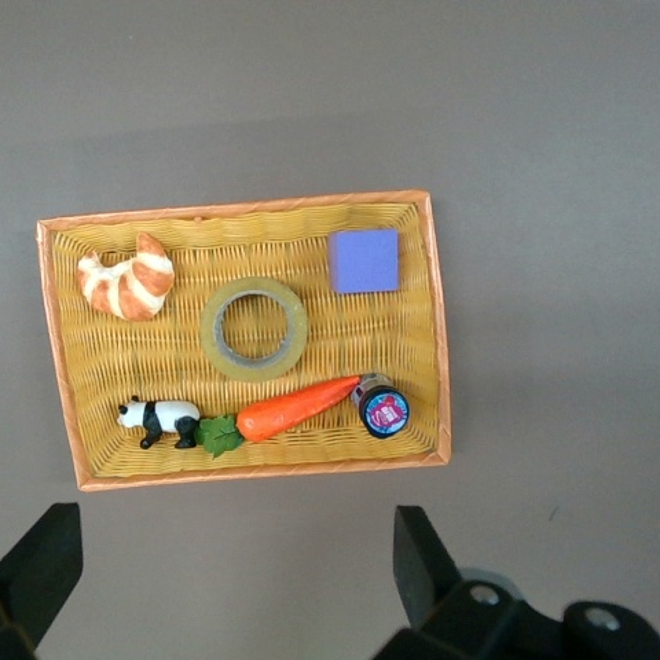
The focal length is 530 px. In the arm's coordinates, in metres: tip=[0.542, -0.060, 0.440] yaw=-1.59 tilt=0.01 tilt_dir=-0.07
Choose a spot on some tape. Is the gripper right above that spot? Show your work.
Tape: at (249, 370)
Where the gripper would land: (261, 364)
Error right in the image ≈ -0.013 m
Error up in the image ≈ -0.005 m
Image right, in the arm's axes = (cos(yaw), sin(yaw)) = (cos(-1.59), sin(-1.59)) = (-0.019, -1.000)
Image up, in the arm's axes = (-sin(yaw), cos(yaw)) = (1.000, -0.019)
Move = error right × image right + error up × image up = -0.013 × (-0.019, -1.000) + (-0.005) × (1.000, -0.019) = (-0.005, 0.013) m
Goal = tip + move = (0.542, -0.060) + (-0.005, 0.013) = (0.537, -0.047) m
Distance to move = √((-0.005)² + 0.013²) = 0.014 m
Lined up (within 0.02 m)? 0.014 < 0.02, so yes
